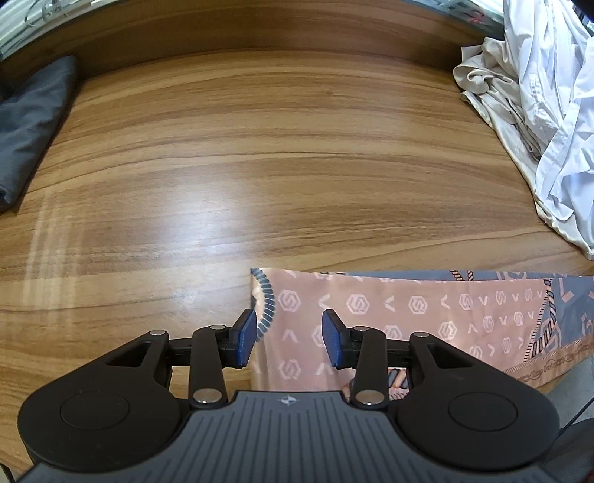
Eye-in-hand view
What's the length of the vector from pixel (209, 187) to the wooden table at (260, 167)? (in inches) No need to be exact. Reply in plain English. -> Measured in 3D, the distance from pixel (209, 187) to the wooden table at (260, 167) is 2 in.
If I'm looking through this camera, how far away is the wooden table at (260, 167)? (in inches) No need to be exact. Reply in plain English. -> The wooden table at (260, 167) sits 10 in from the camera.
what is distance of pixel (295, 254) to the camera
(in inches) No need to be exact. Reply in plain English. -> Pixel (295, 254) is at a depth of 9 in.
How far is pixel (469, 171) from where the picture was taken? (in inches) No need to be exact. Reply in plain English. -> Pixel (469, 171) has a depth from the camera of 12 in.
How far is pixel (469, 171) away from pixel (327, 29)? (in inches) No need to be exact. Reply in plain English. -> A string stretched from pixel (469, 171) to pixel (327, 29) would measure 13 in.
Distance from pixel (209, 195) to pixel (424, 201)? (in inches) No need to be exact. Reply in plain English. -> From pixel (424, 201) to pixel (209, 195) it is 8 in.
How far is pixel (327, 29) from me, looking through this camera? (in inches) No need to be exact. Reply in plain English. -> The distance from the camera to pixel (327, 29) is 14 in.
